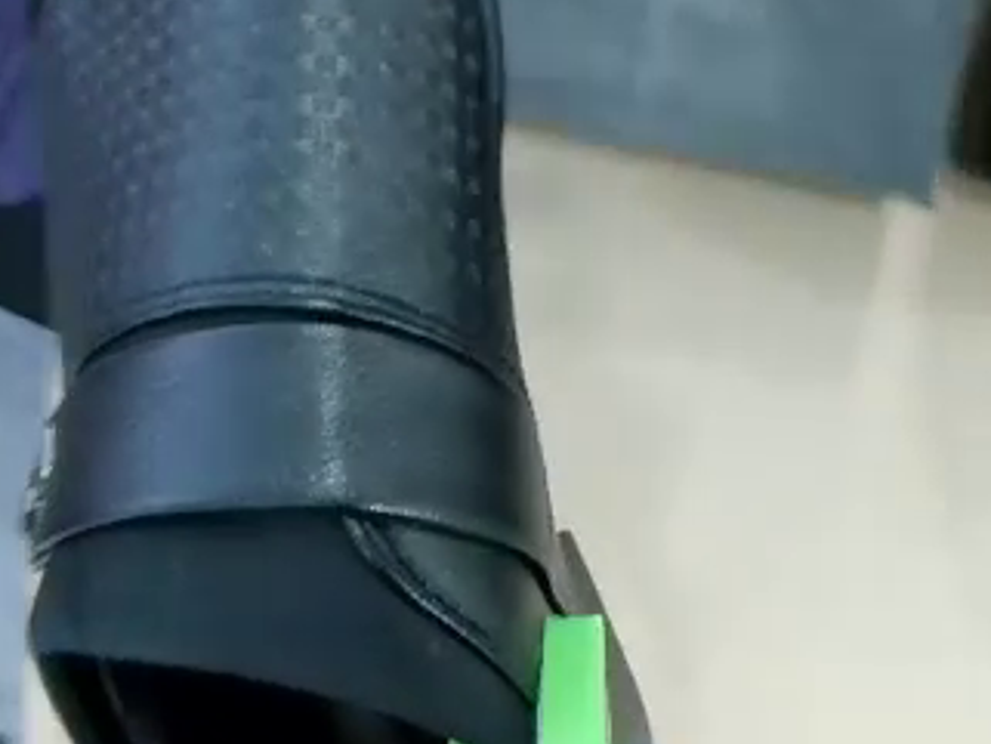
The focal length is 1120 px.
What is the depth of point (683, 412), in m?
0.406
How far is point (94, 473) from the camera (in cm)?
11.9
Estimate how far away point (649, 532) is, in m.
0.407
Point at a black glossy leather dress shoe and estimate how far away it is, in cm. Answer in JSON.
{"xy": [304, 585], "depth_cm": 11.4}
